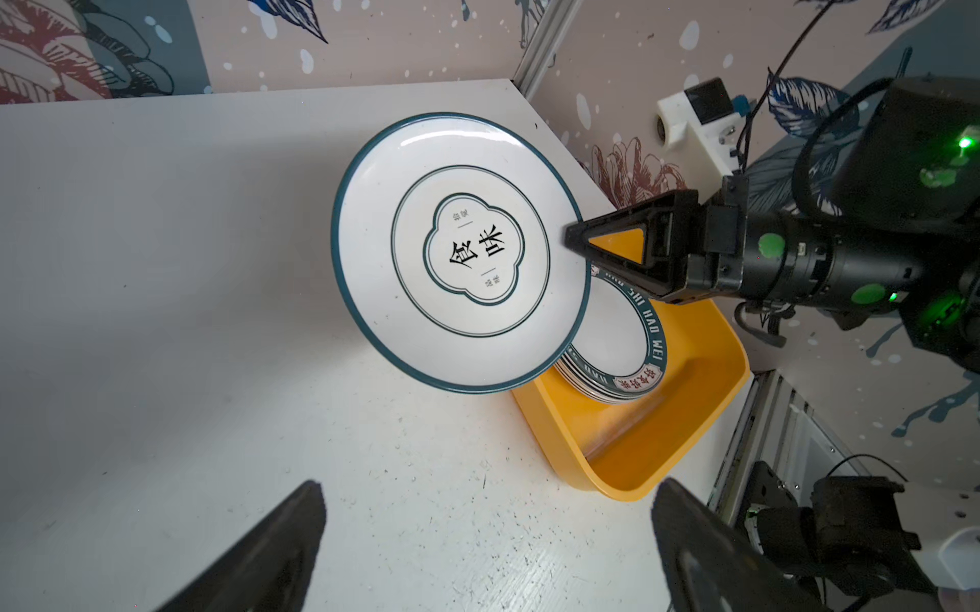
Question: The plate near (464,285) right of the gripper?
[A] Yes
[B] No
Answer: B

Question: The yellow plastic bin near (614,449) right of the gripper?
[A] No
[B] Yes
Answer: B

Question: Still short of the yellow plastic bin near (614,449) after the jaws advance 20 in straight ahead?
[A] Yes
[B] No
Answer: B

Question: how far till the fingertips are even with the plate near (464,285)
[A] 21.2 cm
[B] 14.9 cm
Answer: B

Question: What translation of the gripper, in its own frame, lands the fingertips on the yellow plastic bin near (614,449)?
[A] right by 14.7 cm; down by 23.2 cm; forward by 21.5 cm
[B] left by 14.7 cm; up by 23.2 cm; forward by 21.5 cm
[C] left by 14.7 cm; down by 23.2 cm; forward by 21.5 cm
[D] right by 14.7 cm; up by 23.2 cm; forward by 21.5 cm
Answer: A

